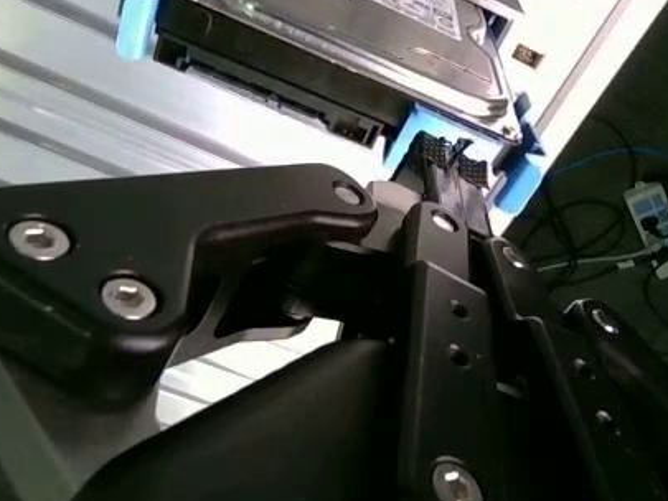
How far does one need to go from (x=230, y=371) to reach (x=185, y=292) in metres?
0.394

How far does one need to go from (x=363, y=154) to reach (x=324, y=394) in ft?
0.930

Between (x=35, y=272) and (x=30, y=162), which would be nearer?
(x=35, y=272)

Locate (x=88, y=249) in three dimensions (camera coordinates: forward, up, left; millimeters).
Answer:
(78, 0, 28)

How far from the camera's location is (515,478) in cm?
7.9

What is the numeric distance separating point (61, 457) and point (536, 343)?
6.4 centimetres

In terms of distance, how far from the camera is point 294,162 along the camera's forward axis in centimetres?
36.1

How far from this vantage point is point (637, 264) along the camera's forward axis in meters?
1.330

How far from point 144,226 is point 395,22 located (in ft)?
0.439

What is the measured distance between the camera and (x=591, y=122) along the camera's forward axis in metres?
1.166

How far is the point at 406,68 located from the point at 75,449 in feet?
0.426

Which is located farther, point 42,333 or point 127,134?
point 127,134

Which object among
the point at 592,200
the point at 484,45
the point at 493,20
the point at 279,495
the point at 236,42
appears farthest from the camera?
the point at 592,200

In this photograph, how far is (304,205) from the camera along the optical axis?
10.5 centimetres

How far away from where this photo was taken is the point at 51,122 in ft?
1.189

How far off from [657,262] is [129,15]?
136.4cm

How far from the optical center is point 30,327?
7.2 centimetres

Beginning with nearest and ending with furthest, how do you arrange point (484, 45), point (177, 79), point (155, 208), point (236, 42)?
1. point (155, 208)
2. point (236, 42)
3. point (484, 45)
4. point (177, 79)

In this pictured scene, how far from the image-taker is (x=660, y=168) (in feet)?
3.945

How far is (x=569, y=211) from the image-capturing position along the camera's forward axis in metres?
1.285

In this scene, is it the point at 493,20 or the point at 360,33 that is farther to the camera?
the point at 493,20

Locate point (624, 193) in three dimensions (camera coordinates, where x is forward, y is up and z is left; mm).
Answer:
(1241, 112, -575)

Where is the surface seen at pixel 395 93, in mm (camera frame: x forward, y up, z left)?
(169, 41, -16)
